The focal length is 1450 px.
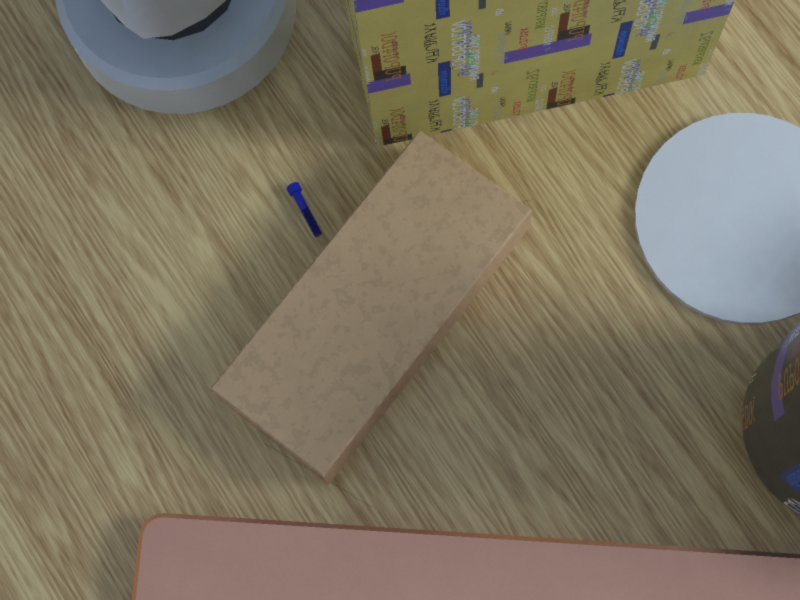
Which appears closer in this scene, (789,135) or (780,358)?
(780,358)

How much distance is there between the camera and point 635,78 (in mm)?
632

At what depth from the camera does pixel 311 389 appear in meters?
0.592

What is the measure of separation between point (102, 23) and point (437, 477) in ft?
0.796

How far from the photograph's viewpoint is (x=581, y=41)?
0.581m

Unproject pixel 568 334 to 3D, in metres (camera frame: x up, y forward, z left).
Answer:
(-0.015, 0.620, -0.072)

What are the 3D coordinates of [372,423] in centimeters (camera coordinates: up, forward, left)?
(-5.1, 60.4, 1.1)

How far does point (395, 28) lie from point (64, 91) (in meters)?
0.196

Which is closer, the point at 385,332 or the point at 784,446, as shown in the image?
the point at 784,446

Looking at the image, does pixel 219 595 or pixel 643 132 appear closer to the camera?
pixel 219 595

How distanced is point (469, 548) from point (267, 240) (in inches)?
6.34

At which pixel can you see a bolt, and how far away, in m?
(304, 208), 0.634 m

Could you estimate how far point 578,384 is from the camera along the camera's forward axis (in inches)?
24.20

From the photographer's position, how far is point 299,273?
0.632 m

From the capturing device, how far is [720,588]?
1.902 feet

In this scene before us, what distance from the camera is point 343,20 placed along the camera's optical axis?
26.02 inches

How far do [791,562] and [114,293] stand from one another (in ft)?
1.004

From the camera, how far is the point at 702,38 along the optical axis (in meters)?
0.605
